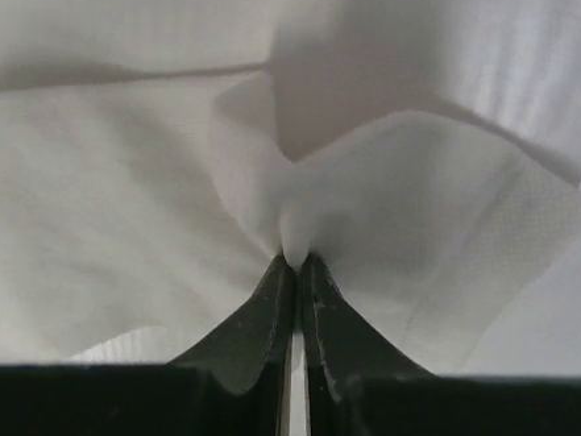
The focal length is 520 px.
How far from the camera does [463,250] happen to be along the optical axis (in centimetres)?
13.2

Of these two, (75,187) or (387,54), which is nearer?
(387,54)

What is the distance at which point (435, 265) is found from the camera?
0.136 m

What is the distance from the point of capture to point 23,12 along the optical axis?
0.416 ft

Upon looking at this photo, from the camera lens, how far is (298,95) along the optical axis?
12.3 centimetres

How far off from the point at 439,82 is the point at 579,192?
44mm

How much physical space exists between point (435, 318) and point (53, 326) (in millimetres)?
120

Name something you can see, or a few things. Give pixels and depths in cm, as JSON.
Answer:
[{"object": "white sock", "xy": [418, 204], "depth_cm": 12.8}]

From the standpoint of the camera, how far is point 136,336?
0.178 meters

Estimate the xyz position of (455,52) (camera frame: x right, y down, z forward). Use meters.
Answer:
(0.036, -0.036, 0.110)

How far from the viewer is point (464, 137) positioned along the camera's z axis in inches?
4.64

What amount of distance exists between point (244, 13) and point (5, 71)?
6.9 centimetres

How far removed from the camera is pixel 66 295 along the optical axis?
0.164m

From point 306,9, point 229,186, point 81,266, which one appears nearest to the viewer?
point 306,9

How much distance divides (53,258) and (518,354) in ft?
0.465

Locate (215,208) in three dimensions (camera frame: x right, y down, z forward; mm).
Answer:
(-20, -3, 140)

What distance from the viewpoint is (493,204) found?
0.409ft
